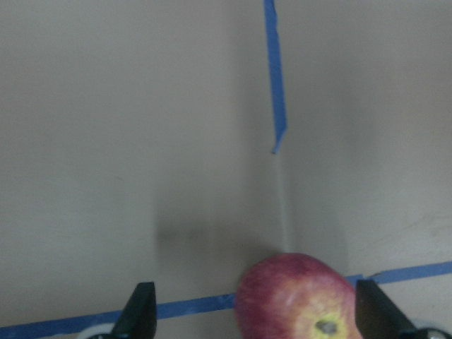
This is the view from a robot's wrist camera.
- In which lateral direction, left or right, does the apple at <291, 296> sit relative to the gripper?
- Looks like right.
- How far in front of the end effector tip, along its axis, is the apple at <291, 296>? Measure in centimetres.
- Something like 1.6 cm.
